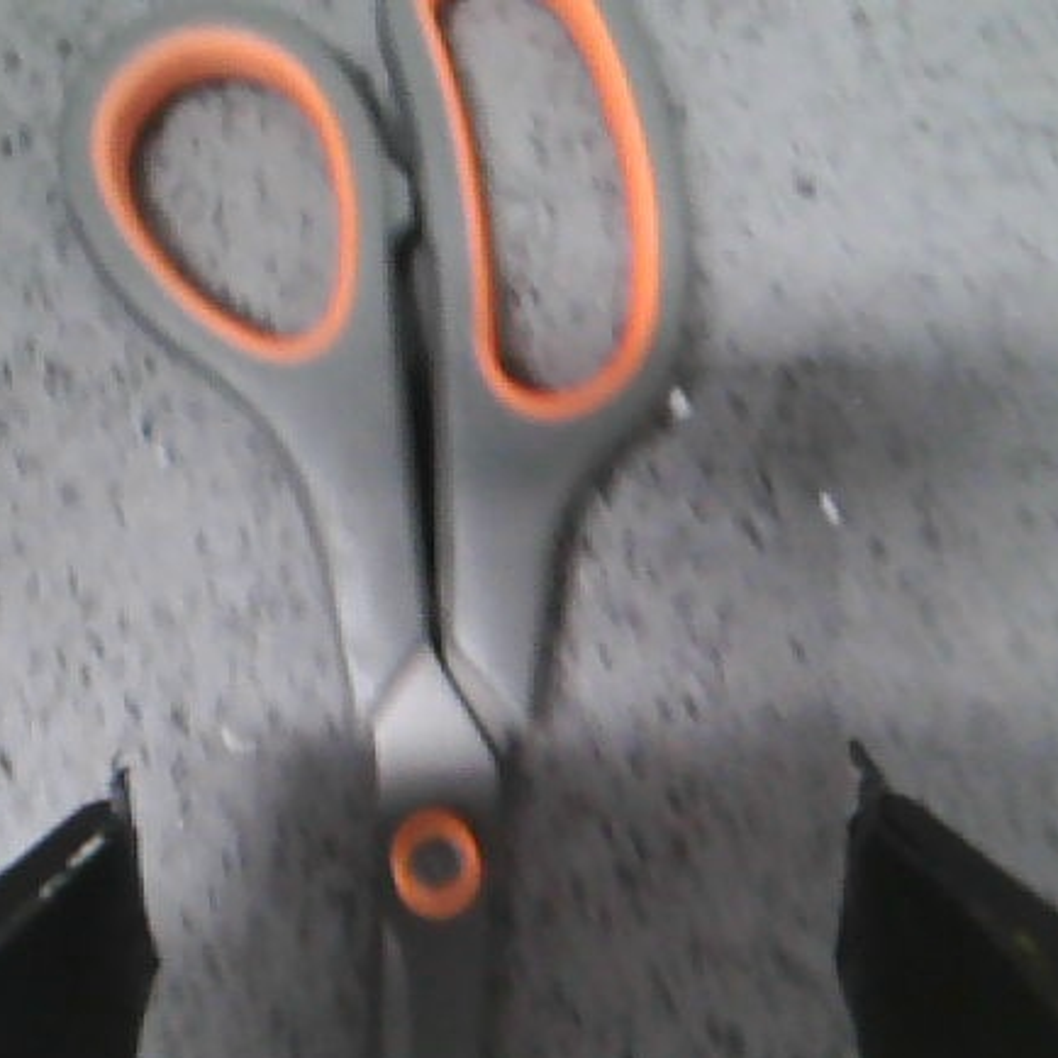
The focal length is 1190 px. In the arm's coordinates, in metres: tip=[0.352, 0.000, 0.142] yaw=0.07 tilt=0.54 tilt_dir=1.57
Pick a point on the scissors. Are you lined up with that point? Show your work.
Scissors: at (442, 578)
Where the gripper would land: (499, 861)
Error right in the picture: about -0.007 m
Error up in the picture: about 0.035 m
Picture right, in the arm's axes = (cos(yaw), sin(yaw)) = (cos(0.07), sin(0.07)) = (0.998, 0.070)
Picture up, in the arm's axes = (-sin(yaw), cos(yaw)) = (-0.070, 0.998)
Move = error right * picture right + error up * picture up = -0.007 * (0.998, 0.070) + 0.035 * (-0.070, 0.998) = (-0.009, 0.034) m
Goal = tip + move = (0.352, 0.000) + (-0.009, 0.034) = (0.343, 0.034) m
Length of the move = sqrt((-0.009)^2 + 0.034^2) = 0.035 m
Lined up (within 0.02 m)? 0.035 >= 0.02, so no
